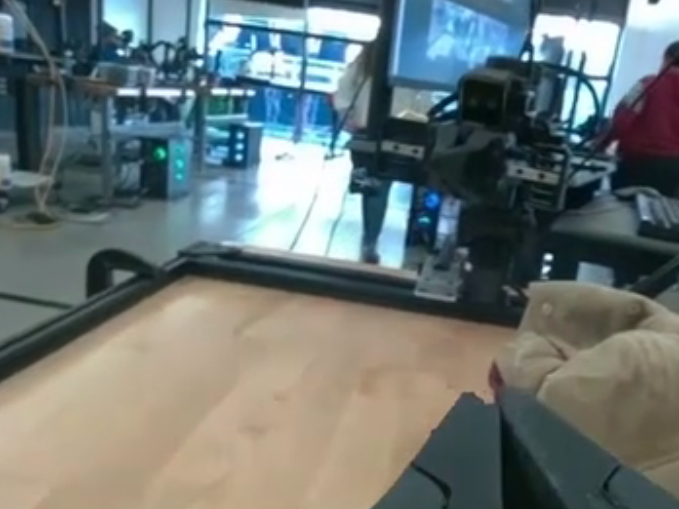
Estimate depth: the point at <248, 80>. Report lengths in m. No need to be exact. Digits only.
5.37
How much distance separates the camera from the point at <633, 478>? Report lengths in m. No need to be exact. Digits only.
0.06
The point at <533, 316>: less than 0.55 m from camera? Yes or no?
yes
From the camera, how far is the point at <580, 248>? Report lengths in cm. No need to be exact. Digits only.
105
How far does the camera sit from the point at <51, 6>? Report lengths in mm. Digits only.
4664
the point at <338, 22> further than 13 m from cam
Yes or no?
no
